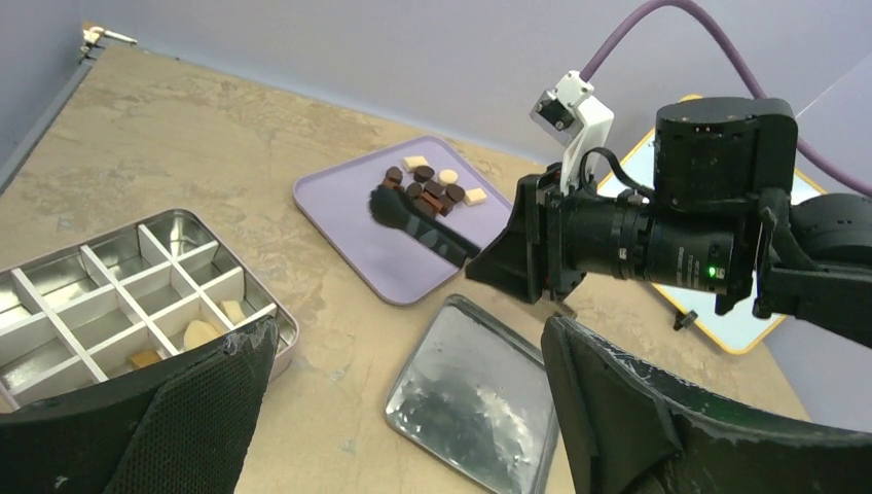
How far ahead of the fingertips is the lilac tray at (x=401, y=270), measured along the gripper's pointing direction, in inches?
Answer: approximately 10.9 in
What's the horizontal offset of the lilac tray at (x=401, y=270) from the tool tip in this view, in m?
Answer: left 0.043 m
